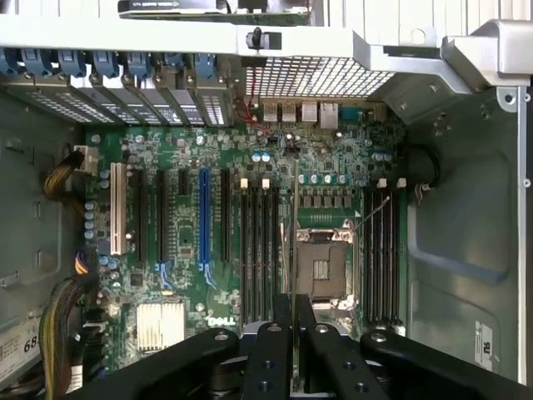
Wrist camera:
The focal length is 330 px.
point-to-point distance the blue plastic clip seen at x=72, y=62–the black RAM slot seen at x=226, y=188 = 16.3 centimetres
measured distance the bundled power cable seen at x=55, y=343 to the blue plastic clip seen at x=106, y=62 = 20.0 centimetres
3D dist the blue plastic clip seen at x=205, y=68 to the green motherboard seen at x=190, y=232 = 16.8 centimetres
